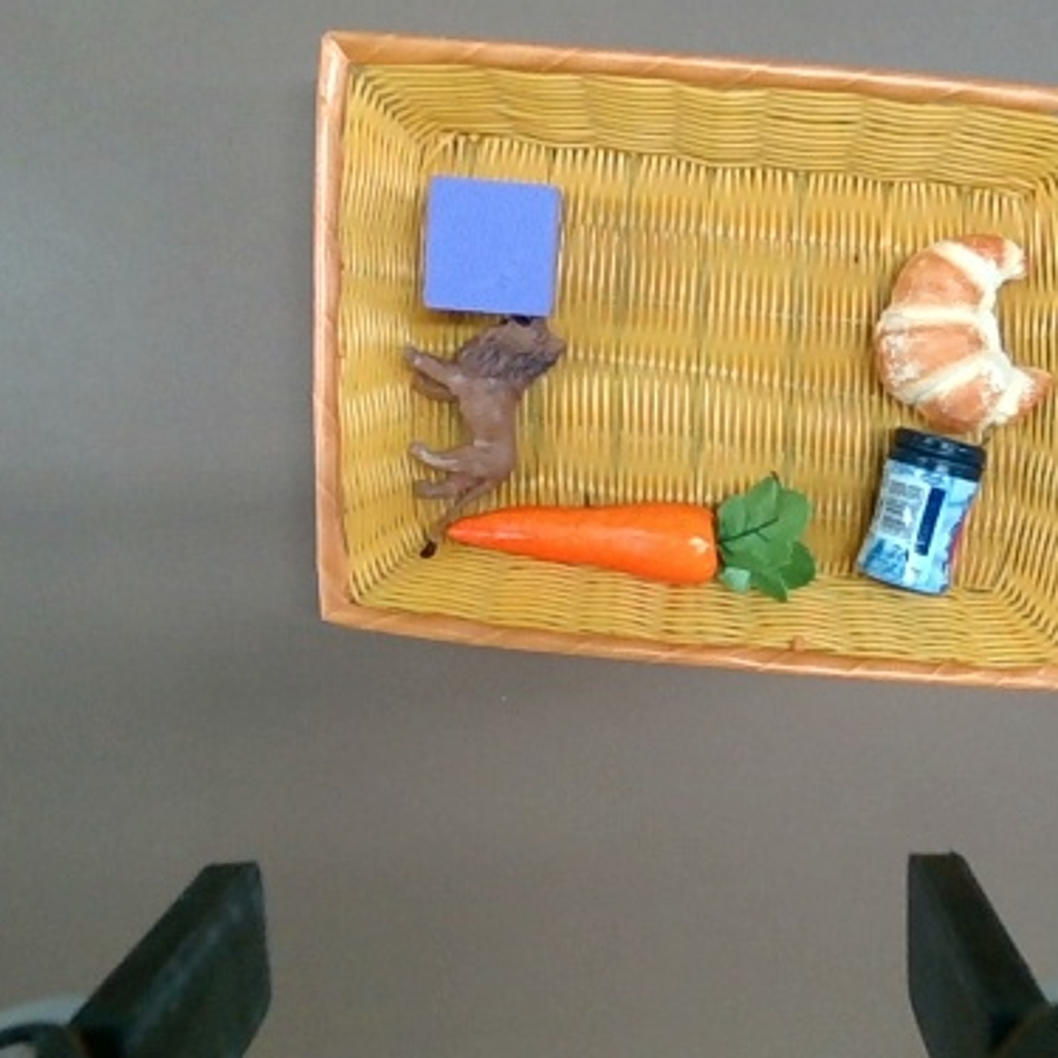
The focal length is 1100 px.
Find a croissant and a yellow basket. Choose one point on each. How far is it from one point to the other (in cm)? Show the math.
Croissant: at (943, 359), depth ≈ 53.1 cm
Yellow basket: at (749, 201), depth ≈ 56.7 cm
Gap across the image ≈ 12.6 cm
Depth gap = 56.7 − 53.1 = 3.6 cm
Total distance = √(gap across the image² + depth gap²) = √(12.6² + 3.6²) = 13.1 cm
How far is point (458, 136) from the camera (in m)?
0.556
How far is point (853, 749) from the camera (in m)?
0.600
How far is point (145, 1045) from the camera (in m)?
0.115
